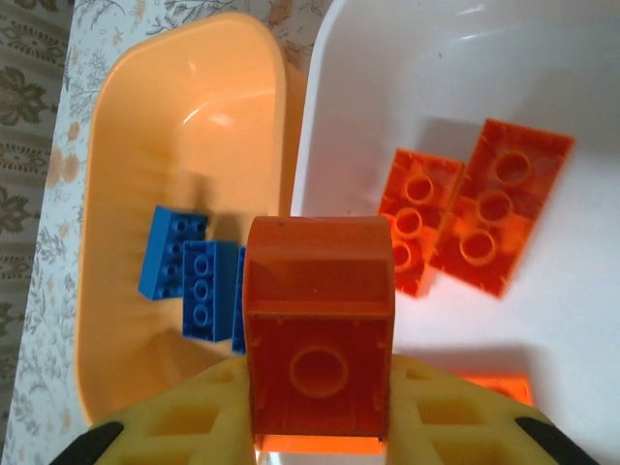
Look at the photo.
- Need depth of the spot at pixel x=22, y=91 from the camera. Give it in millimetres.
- 459 millimetres
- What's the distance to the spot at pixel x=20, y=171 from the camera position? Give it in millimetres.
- 474 millimetres
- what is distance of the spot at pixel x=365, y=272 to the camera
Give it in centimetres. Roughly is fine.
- 7 centimetres
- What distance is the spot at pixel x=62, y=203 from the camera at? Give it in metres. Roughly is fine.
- 0.40 metres
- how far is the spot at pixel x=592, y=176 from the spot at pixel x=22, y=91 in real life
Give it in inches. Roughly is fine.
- 23 inches
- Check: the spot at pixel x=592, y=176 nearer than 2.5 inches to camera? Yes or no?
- no
